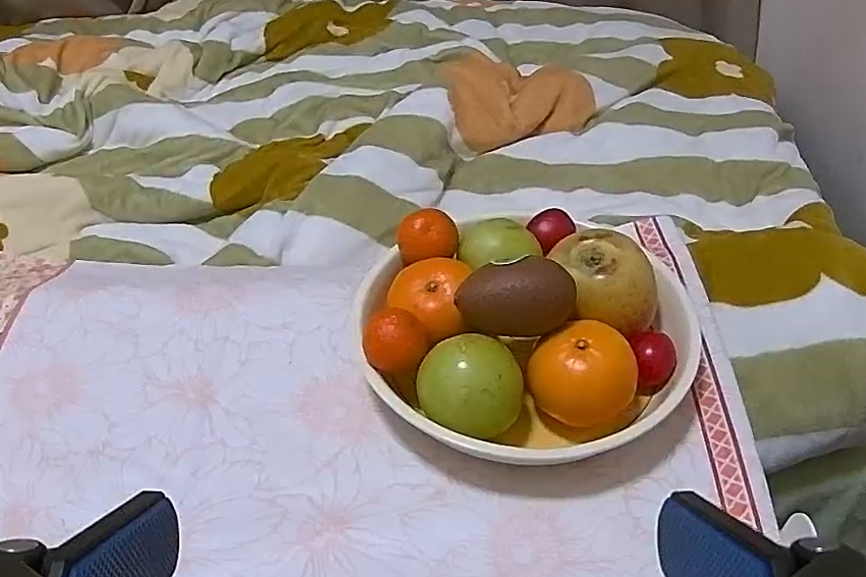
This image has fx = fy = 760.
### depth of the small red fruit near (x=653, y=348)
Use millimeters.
The camera is 406 mm from the small red fruit near (x=653, y=348).

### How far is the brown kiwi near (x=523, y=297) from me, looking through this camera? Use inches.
Its depth is about 15.1 in.

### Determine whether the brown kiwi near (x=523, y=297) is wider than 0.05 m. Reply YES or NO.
NO

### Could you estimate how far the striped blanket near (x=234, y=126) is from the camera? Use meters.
Around 1.035 m.

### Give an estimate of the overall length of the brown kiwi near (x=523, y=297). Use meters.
0.062 m.

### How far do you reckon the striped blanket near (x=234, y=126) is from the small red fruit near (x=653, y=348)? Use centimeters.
Roughly 79.0 cm in a straight line.

